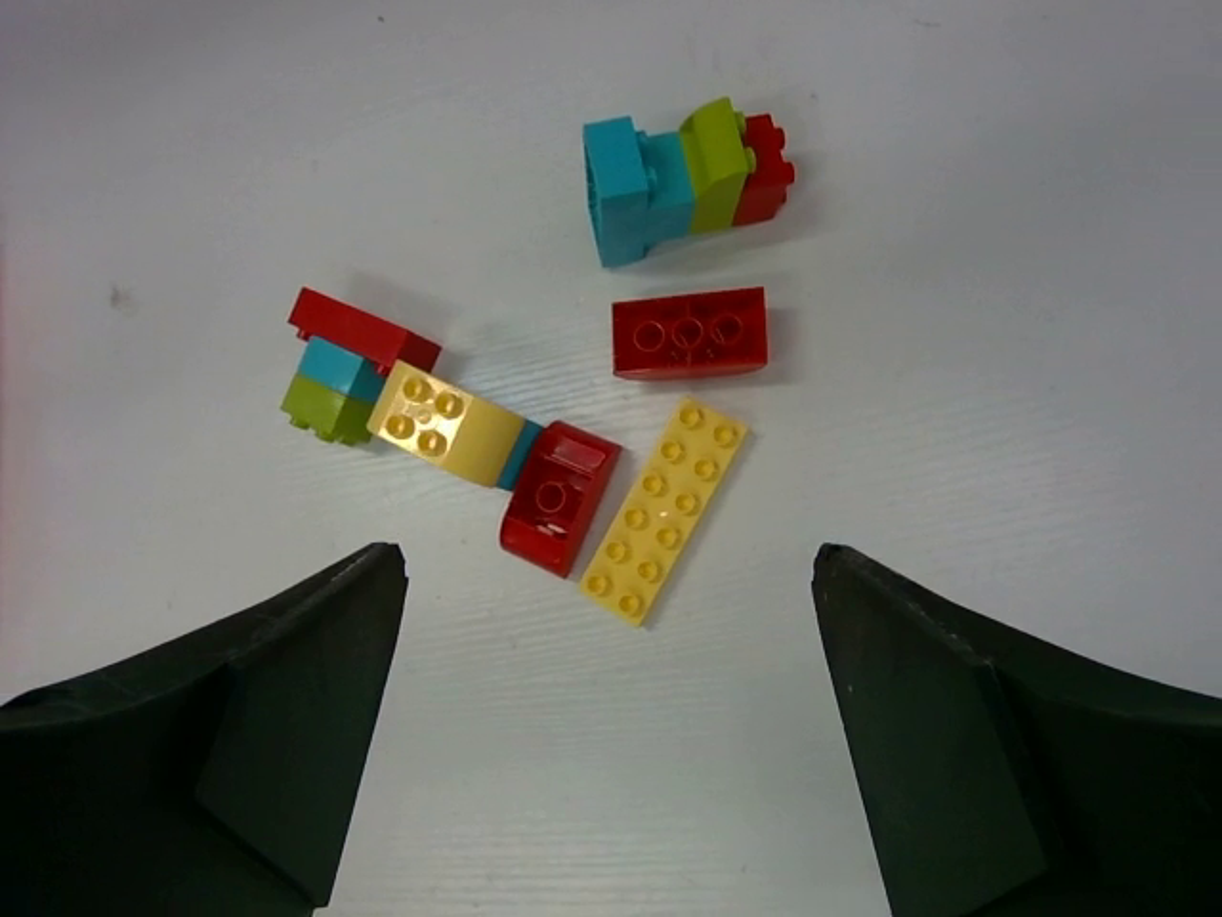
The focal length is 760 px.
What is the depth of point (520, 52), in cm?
36.5
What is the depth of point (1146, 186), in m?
0.283
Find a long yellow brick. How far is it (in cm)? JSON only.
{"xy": [663, 511], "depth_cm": 31.2}
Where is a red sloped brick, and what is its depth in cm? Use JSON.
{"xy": [560, 497], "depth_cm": 31.5}
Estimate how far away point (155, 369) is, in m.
0.407
